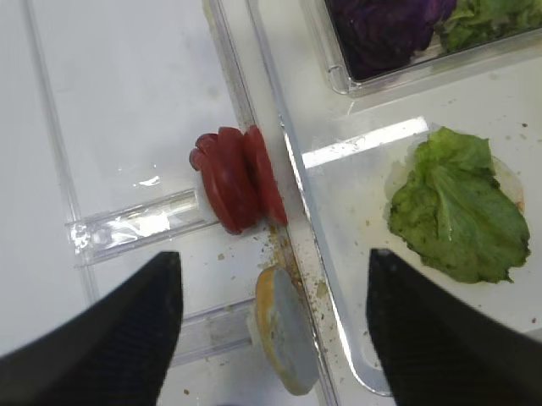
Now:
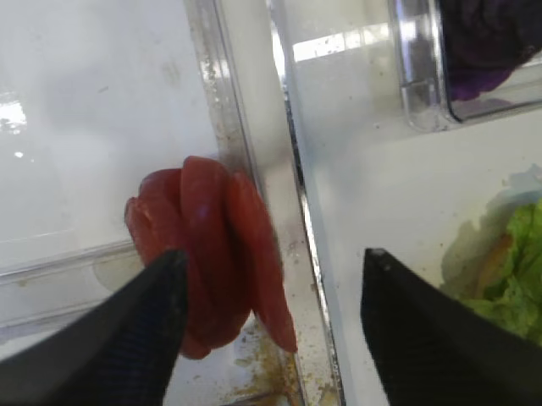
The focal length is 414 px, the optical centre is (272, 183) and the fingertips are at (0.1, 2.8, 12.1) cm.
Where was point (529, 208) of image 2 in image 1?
[427, 142]
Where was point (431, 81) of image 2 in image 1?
[340, 63]
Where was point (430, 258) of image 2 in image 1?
[376, 186]
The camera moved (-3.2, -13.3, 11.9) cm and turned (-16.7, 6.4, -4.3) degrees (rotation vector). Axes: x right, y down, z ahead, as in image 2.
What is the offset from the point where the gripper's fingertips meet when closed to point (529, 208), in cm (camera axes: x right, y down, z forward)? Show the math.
Match in image 1: (427, 142)
Lens distortion: small
With the camera's turn undone = (427, 142) rotated by (16.7, -6.4, 4.3) degrees = (392, 28)
Parallax in y = 28 - 208 = -180 px
Pixels from centre = 28 - 183 = -155 px
Depth = (focal length * move down - pixels from centre * move ahead) / parallax = (414 * (-13.3) - (-155) * 11.9) / (-180) = (-5506.2 - (-1844.5)) / (-180) = -3661.7 / (-180) = 20.3 cm
Right of the camera = (x - centre x) * depth / focal length = (529 - 272) * 20.3 / 414 = 12.6 cm
Down from the camera = (y - centre y) * depth / focal length = (208 - 183) * 20.3 / 414 = 1.2 cm
From the fingertips = (right, down, depth) - fingertips = (12.6, 1.2, 20.3) - (0.1, 2.8, 12.1) = (12.5, -1.6, 8.2) cm
Would the fingertips close on that exact spot? no
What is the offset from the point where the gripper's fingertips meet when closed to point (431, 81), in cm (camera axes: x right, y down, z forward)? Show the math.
Match in image 1: (340, 63)
Lens distortion: small
With the camera's turn undone = (340, 63) rotated by (16.7, -6.4, 4.3) degrees = (314, -77)
Parallax in y = -77 - 81 = -158 px
Pixels from centre = -77 - 183 = -260 px
Depth = (focal length * move down - pixels from centre * move ahead) / parallax = (414 * (-13.3) - (-260) * 11.9) / (-158) = (-5506.2 - (-3094)) / (-158) = -2412.2 / (-158) = 15.3 cm
Right of the camera = (x - centre x) * depth / focal length = (431 - 272) * 15.3 / 414 = 5.9 cm
Down from the camera = (y - centre y) * depth / focal length = (81 - 183) * 15.3 / 414 = -3.8 cm
From the fingertips = (right, down, depth) - fingertips = (5.9, -3.8, 15.3) - (0.1, 2.8, 12.1) = (5.8, -6.6, 3.2) cm
Would the fingertips close on that exact spot? no
